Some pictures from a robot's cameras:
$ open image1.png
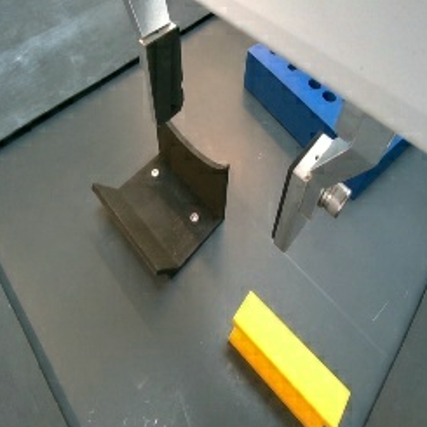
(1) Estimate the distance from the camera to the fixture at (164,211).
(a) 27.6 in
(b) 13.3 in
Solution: b
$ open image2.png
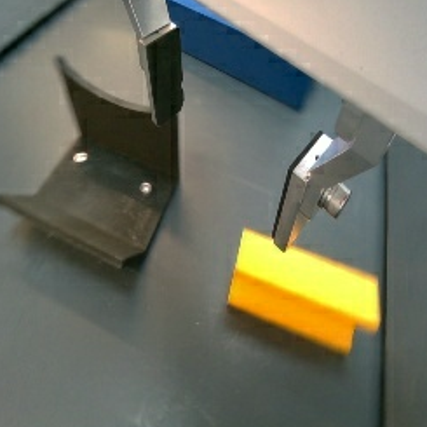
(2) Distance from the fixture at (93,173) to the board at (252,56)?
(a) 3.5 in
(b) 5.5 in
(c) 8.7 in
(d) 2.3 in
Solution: c
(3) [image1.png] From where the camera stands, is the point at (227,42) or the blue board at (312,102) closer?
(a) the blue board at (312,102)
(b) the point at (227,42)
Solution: a
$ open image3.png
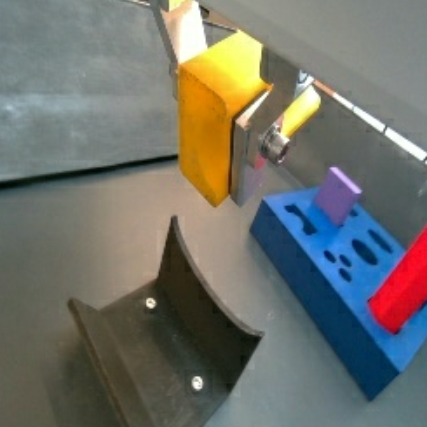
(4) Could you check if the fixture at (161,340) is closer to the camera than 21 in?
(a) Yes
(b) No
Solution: a
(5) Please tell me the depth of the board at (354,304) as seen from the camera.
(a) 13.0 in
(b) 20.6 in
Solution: a
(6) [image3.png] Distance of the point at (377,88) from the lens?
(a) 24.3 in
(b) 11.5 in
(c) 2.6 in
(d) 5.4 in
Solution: c
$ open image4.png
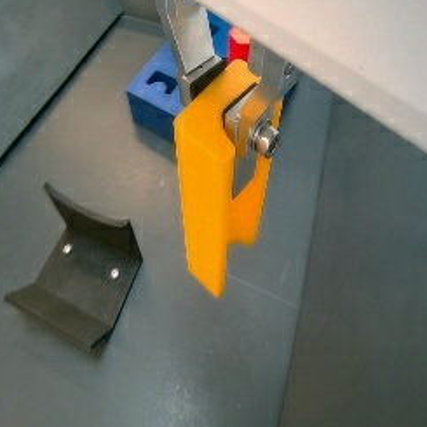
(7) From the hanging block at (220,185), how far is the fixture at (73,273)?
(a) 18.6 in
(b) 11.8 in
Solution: b
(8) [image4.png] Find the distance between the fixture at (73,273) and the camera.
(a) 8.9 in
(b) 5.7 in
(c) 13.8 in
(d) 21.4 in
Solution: c
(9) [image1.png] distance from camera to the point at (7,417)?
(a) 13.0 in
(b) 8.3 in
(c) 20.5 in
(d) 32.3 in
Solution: b
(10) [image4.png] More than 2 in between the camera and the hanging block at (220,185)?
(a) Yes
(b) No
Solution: a
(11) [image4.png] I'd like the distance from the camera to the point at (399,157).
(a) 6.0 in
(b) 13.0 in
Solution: b
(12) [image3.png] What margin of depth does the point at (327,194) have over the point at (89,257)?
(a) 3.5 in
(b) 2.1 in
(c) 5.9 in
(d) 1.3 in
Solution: c
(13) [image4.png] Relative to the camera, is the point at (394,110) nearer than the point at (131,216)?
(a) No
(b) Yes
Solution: b
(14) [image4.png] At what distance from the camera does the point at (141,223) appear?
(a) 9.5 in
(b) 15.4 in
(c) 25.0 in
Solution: b
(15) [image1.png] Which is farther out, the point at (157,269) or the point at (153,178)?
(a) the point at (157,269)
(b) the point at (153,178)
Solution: b
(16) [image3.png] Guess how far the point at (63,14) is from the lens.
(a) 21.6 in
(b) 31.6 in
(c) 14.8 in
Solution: c
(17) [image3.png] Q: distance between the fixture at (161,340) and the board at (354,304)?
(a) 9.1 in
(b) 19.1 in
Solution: a
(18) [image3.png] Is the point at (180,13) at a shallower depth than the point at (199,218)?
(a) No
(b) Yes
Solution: b
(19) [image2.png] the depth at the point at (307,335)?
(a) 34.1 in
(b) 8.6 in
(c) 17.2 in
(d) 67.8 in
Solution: b
